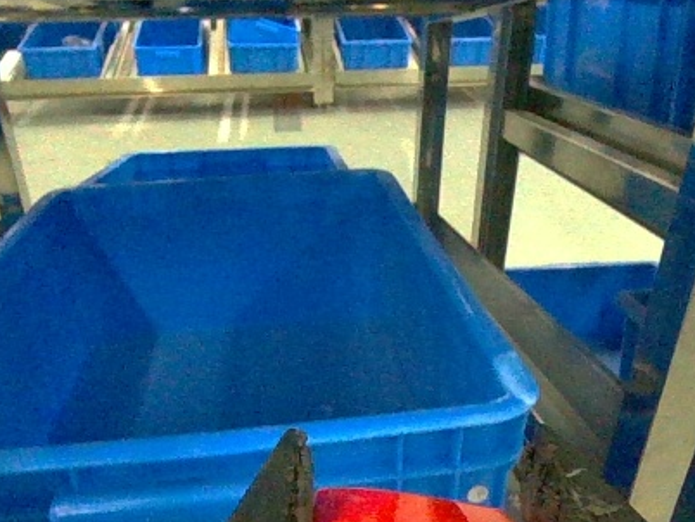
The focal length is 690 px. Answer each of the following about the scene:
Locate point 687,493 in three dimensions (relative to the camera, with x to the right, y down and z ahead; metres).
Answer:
(0.261, 0.179, 0.523)

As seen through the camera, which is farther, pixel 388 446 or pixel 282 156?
pixel 282 156

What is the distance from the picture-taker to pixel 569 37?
1075mm

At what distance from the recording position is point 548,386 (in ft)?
2.079

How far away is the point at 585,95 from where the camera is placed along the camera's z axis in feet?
3.340

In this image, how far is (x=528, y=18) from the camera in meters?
1.016

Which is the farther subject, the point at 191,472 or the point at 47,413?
the point at 47,413

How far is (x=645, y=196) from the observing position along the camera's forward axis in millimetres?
688

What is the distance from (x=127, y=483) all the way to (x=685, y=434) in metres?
0.350

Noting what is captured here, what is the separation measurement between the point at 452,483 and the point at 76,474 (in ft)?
0.522

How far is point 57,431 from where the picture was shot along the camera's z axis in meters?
0.558

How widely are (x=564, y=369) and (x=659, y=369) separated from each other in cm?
20.3

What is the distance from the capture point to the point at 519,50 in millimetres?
1036

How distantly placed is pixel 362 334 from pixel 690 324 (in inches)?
14.53

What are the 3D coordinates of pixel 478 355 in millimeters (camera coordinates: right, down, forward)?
(70, 51, 372)

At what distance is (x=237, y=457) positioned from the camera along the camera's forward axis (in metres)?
0.274

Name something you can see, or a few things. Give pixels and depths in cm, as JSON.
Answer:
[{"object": "dark blue ribbed crate", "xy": [187, 379], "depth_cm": 66.1}]
